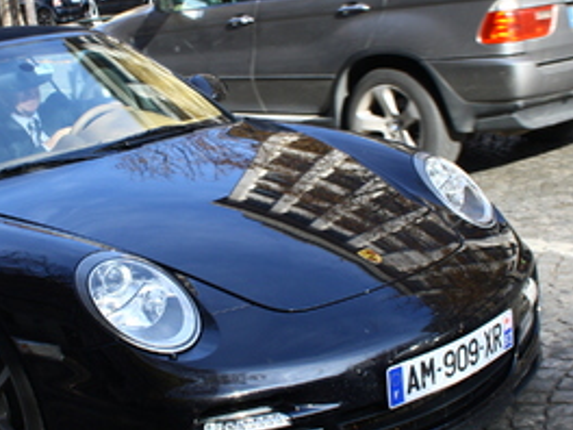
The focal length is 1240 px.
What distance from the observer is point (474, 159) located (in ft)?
27.4

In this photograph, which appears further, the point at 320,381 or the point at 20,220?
the point at 20,220

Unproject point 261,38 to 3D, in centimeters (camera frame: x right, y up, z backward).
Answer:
(-17, 122, -853)

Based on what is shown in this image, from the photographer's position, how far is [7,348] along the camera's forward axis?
3.40 meters

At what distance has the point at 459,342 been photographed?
3.38 meters

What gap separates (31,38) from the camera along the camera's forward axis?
16.0 feet

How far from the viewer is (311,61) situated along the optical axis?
26.9ft

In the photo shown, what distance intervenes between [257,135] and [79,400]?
5.35 feet

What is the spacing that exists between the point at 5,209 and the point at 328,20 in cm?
462

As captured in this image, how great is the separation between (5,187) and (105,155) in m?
0.42

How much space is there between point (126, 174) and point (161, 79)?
1.06 meters

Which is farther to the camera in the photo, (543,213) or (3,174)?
(543,213)

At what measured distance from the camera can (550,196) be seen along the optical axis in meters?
7.06

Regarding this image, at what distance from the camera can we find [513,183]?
7.50m

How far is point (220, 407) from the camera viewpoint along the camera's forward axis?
3049mm

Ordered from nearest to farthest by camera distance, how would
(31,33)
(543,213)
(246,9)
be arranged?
(31,33)
(543,213)
(246,9)

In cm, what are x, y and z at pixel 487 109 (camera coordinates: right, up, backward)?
(117, 62, -736)

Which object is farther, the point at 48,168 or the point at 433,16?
the point at 433,16

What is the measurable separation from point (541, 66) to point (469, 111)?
48cm

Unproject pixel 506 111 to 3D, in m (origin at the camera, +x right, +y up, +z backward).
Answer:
(1.28, 0.60, -7.32)

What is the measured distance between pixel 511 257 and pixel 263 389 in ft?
3.60

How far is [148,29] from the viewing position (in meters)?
9.51

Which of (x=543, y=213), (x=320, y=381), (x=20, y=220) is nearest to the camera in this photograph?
(x=320, y=381)
